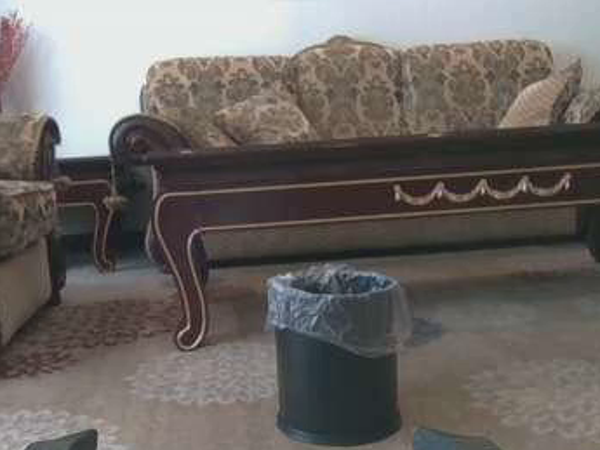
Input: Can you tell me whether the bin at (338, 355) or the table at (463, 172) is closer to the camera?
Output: It looks like the bin is nearer.
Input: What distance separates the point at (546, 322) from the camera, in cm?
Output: Roughly 188.1 cm.
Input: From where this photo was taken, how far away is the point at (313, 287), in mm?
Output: Close to 1321 mm.
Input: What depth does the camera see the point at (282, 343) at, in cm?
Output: Around 118.2 cm.
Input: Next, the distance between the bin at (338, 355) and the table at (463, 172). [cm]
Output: Around 81.7 cm.
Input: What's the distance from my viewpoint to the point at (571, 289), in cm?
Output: Roughly 224.0 cm.
